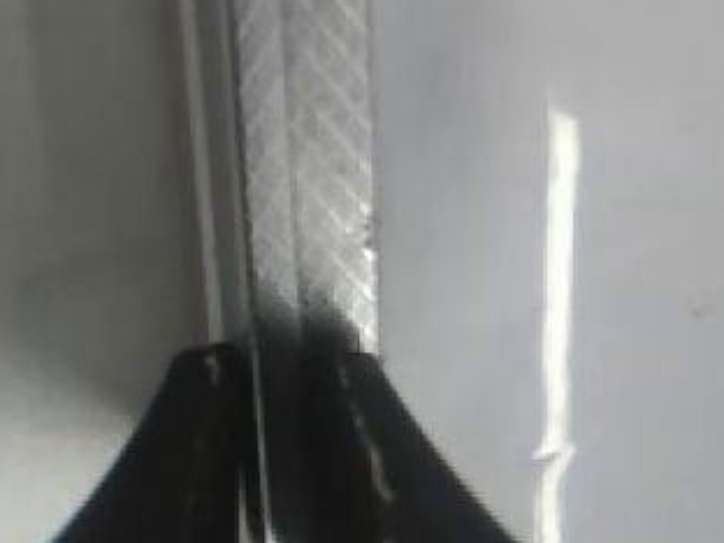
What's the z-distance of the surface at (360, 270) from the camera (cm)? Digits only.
11.3

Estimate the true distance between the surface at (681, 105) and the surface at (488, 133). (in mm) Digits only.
25

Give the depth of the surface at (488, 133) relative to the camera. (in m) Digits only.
0.123

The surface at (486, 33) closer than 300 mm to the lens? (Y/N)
Y.

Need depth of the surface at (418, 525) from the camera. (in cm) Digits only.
8.8

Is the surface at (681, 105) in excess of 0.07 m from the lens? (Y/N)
Y.

